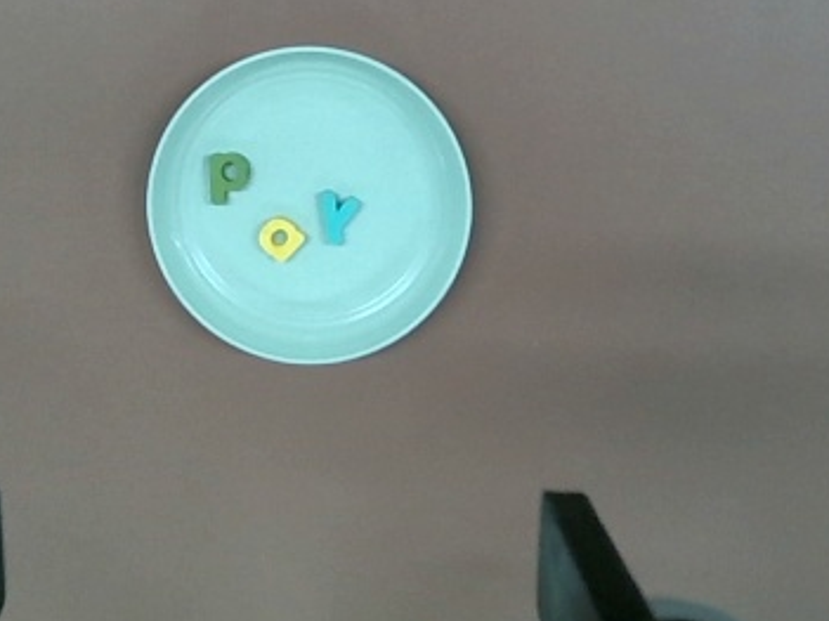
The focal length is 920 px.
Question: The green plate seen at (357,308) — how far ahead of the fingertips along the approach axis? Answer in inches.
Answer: Around 16.5 in to go.

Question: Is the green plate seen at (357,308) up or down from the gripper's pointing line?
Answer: In the gripper frame, pointing straight at the green plate seen at (357,308) requires the gripper to move down.

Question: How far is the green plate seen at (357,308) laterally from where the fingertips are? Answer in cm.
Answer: For the green plate seen at (357,308): 2.7 cm to the right.

